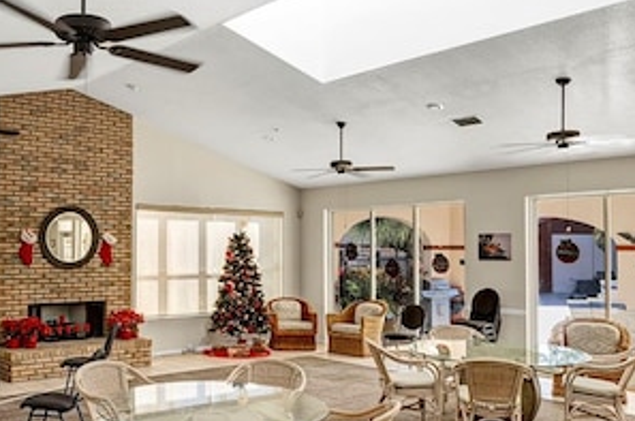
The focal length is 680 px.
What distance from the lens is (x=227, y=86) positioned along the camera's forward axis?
784 cm

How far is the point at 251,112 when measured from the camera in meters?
8.55

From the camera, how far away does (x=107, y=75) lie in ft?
27.7

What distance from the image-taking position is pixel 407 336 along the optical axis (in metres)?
9.97

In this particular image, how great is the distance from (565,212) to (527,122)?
206cm

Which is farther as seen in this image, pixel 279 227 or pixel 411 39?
pixel 279 227

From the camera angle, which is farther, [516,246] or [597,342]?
[516,246]

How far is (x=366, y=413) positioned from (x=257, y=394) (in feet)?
2.38

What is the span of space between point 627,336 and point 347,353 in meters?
4.10

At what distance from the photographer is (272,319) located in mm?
10678

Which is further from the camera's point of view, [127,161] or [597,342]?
[127,161]

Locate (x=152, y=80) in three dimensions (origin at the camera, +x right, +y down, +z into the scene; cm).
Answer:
(-204, -161, 821)

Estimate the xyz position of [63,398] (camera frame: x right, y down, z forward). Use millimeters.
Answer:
(-1955, 1447, 4983)

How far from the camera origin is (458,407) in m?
5.73

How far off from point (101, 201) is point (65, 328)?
71.6 inches

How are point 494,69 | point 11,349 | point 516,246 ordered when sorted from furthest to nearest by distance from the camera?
point 516,246
point 11,349
point 494,69

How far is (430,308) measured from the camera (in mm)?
10718

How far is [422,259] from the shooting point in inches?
426

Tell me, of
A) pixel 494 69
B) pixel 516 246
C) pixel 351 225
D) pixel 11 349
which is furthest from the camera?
pixel 351 225

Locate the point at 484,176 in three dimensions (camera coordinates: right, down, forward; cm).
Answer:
(224, -47, 990)

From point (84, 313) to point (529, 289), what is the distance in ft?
19.6

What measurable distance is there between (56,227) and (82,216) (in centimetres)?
40

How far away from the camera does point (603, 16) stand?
5335mm
